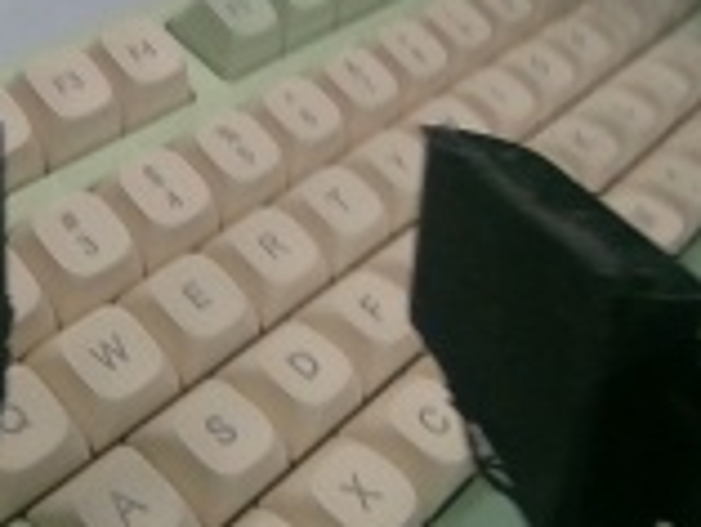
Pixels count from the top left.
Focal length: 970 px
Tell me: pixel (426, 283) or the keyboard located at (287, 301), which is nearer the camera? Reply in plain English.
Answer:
Pixel (426, 283) is closer to the camera.
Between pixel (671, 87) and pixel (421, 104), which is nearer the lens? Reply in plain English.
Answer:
That would be pixel (421, 104).
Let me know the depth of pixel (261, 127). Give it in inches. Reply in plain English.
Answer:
The camera is 7.1 in from pixel (261, 127).
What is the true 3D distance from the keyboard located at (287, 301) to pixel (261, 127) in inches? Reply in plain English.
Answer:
They're about 1.4 in apart.
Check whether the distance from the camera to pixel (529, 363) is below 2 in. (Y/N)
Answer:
N
